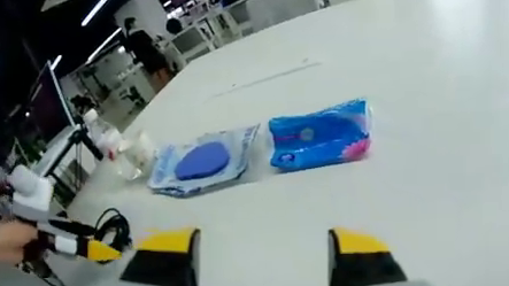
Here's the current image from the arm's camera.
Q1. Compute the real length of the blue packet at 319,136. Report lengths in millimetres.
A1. 128 millimetres.

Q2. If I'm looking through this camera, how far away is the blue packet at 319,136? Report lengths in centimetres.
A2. 30.7 centimetres.

